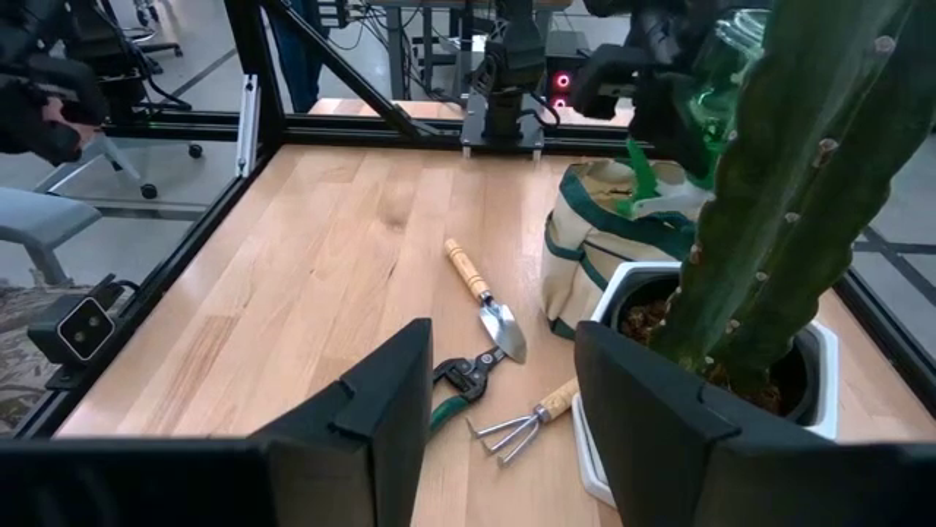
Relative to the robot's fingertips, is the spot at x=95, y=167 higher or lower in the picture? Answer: Higher.
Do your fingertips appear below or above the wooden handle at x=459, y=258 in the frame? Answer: Below.
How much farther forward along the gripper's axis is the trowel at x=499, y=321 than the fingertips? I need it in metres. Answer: About 0.307 meters.
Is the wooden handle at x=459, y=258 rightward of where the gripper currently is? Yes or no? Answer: No.
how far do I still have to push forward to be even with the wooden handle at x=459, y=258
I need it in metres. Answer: About 0.384 meters.
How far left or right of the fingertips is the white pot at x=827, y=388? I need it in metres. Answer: Right: 0.199 meters.
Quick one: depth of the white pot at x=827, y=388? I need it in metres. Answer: About 0.274 meters.
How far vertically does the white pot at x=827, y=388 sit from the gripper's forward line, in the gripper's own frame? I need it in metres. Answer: Down: 0.108 meters.
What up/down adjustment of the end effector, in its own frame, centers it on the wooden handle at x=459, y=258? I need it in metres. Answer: Down: 0.116 meters.
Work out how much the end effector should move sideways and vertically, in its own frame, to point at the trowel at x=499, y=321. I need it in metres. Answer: Right: 0.018 meters, down: 0.152 meters.
